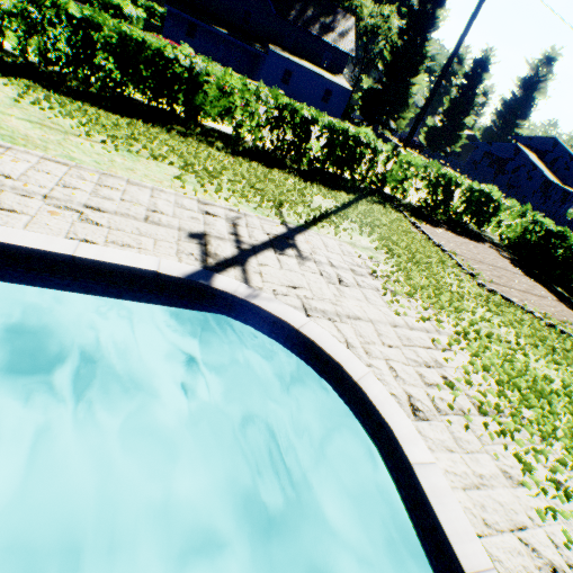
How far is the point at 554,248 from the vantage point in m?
12.3

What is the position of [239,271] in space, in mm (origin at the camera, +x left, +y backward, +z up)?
(626, -5012, 213)

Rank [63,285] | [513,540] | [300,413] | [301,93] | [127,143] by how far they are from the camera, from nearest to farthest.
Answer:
1. [513,540]
2. [63,285]
3. [300,413]
4. [127,143]
5. [301,93]

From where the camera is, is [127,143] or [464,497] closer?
[464,497]

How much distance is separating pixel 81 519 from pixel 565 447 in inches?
241

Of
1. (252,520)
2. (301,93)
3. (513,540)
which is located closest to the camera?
(513,540)

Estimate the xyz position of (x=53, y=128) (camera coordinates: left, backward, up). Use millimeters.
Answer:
(4118, -6641, 2829)

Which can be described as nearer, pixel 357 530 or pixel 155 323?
pixel 357 530

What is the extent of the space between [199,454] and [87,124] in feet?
21.8

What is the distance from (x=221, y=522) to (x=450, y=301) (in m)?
5.44

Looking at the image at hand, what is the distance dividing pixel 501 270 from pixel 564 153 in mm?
54054

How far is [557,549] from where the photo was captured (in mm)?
3159

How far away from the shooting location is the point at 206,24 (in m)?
33.8

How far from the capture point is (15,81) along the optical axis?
769 centimetres

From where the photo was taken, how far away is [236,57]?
1582 inches

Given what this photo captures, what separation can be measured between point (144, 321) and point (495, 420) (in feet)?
14.9

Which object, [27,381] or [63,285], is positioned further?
[27,381]

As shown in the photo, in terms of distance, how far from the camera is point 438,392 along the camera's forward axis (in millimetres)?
4432

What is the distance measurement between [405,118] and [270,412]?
41487 millimetres

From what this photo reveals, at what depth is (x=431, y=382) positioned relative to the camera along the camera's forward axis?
456 cm

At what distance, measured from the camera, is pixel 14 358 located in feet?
15.2

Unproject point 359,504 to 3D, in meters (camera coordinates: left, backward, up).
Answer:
(-0.81, -3.96, -2.35)

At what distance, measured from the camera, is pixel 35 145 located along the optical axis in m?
5.83
